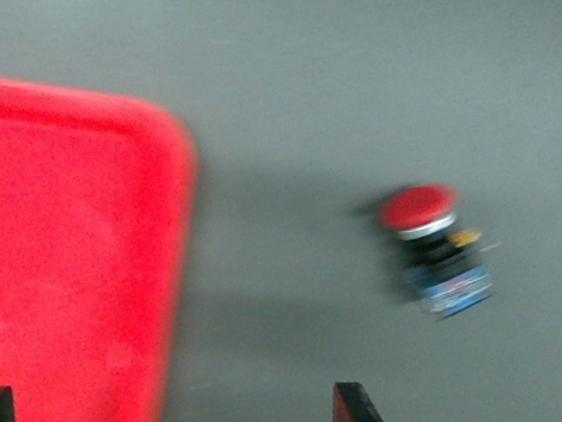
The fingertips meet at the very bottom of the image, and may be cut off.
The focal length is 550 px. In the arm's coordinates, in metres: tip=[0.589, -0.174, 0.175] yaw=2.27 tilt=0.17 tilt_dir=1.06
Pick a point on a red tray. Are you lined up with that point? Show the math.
Red tray: pixel (2, 218)
Where the gripper would land: (176, 254)
Offset right in the image ≈ -0.104 m
Offset up in the image ≈ 0.019 m
Image right, in the arm's axes = (cos(yaw), sin(yaw)) = (cos(2.27), sin(2.27)) = (-0.644, 0.765)
Image up, in the arm's axes = (-sin(yaw), cos(yaw)) = (-0.765, -0.644)
Move = offset right × image right + offset up × image up = -0.104 × (-0.644, 0.765) + 0.019 × (-0.765, -0.644) = (0.052, -0.092) m
New position = tip + move = (0.589, -0.174) + (0.052, -0.092) = (0.641, -0.266) m
Length of the move = √(0.052² + (-0.092)²) = 0.106 m
Lined up (within 0.02 m)? 0.106 ≥ 0.02, so no
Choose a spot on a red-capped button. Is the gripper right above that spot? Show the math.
Red-capped button: pixel (423, 204)
Where the gripper would land: (176, 254)
Offset right in the image ≈ 0.142 m
Offset up in the image ≈ 0.027 m
Image right, in the arm's axes = (cos(yaw), sin(yaw)) = (cos(2.27), sin(2.27)) = (-0.644, 0.765)
Image up, in the arm's axes = (-sin(yaw), cos(yaw)) = (-0.765, -0.644)
Move = offset right × image right + offset up × image up = 0.142 × (-0.644, 0.765) + 0.027 × (-0.765, -0.644) = (-0.112, 0.091) m
New position = tip + move = (0.589, -0.174) + (-0.112, 0.091) = (0.477, -0.083) m
Length of the move = √((-0.112)² + 0.091²) = 0.144 m
Lined up (within 0.02 m)? 0.144 ≥ 0.02, so no
